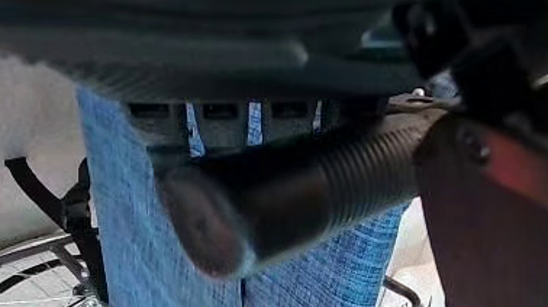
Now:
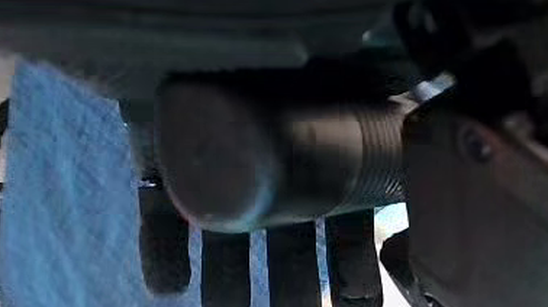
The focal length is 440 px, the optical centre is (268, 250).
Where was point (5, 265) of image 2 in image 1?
[116, 299]
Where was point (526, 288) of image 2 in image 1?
on the gripper
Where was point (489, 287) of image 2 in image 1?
on the gripper
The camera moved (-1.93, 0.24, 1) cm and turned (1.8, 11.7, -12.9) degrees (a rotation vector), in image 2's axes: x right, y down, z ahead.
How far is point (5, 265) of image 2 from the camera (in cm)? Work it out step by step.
Match in image 1: (116, 299)
Lens distortion: small
Without the rotation = (116, 299) rotated by (-1.8, -11.7, 12.9) degrees = (-4, 269)
Parallax in x = -4 - 5 = -9 px, too small to triangulate
Estimated depth ~ 50.6 cm
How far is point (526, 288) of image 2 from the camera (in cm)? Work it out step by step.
Match in image 1: it moves with the camera, so can't triangulate
Estimated depth ~ 6.1 cm
